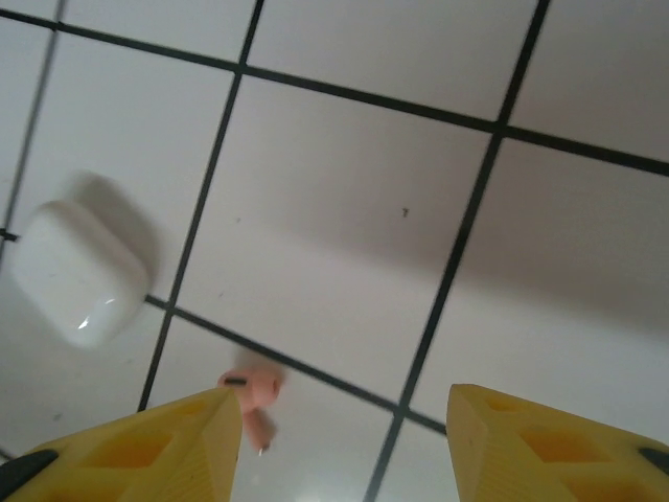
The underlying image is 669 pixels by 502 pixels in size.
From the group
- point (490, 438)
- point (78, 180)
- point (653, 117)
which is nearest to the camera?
point (490, 438)

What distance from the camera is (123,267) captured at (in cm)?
16.0

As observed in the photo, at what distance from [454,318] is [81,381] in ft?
0.54

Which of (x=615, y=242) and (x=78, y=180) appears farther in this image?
(x=78, y=180)

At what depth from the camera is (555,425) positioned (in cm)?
7.0

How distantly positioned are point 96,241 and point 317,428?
4.41 inches

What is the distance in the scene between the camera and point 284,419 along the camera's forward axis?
155mm

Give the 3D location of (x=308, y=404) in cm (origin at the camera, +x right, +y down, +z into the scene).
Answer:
(-0.9, 5.5, 15.2)

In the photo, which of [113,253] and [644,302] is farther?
[113,253]

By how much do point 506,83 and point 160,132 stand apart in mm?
134

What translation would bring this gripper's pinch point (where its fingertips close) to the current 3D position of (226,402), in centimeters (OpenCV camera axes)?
(-2.4, -0.5, -0.9)

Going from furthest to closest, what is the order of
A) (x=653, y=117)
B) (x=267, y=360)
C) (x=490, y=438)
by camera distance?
(x=267, y=360) → (x=653, y=117) → (x=490, y=438)

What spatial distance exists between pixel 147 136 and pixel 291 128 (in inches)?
2.57

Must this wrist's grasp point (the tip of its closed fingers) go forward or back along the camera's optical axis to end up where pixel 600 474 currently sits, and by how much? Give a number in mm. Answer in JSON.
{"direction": "back", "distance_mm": 37}

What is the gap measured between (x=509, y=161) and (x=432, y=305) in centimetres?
5.3

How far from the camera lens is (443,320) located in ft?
0.46

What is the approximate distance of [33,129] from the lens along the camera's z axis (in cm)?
19.1

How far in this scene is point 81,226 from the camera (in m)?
0.16

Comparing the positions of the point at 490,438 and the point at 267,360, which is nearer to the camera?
the point at 490,438

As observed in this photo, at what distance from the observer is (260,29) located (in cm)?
15.8

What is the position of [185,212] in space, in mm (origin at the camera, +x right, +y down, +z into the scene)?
(-60, -17, 168)

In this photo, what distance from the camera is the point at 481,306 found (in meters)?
0.14

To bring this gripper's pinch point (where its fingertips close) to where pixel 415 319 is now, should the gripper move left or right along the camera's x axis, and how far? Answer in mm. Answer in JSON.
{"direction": "right", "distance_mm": 26}

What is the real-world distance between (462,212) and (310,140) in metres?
0.06

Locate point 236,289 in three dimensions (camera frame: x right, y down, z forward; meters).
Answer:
(-0.038, 0.013, 0.161)

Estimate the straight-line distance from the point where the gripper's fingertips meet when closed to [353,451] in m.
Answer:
0.07

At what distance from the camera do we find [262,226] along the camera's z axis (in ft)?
0.52
